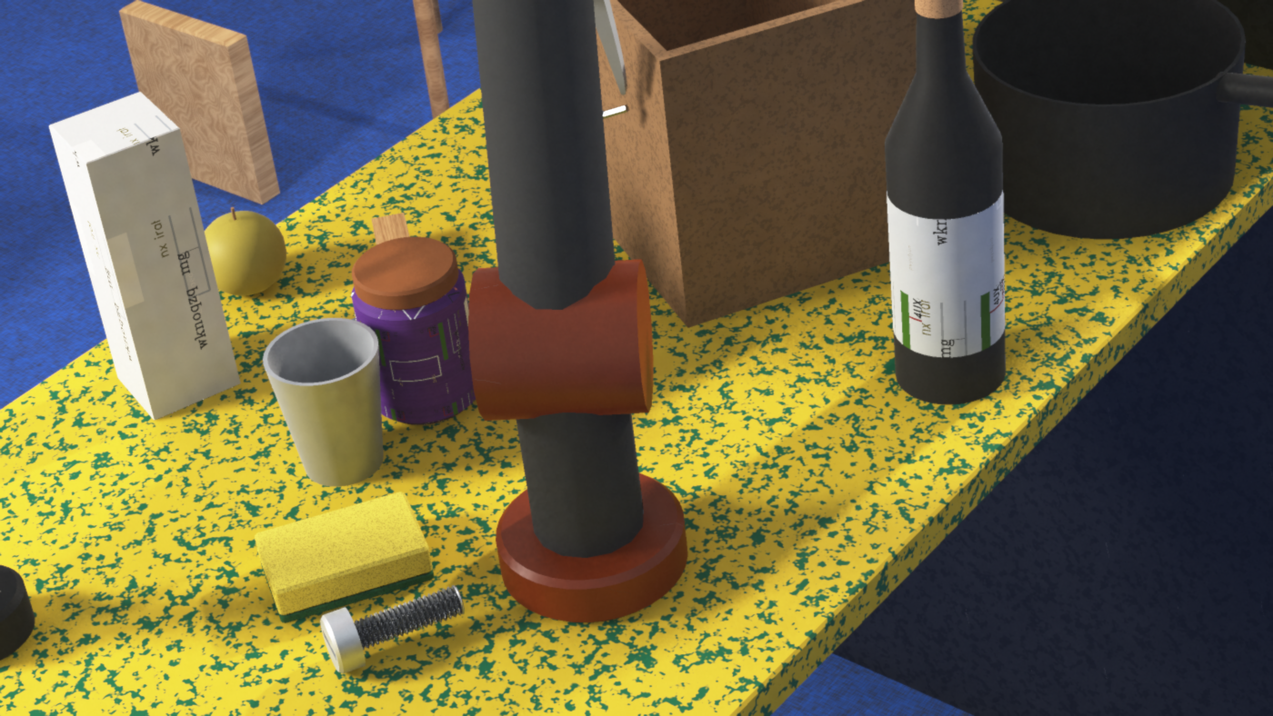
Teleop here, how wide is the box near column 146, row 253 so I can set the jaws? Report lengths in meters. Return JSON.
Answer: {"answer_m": 0.09}
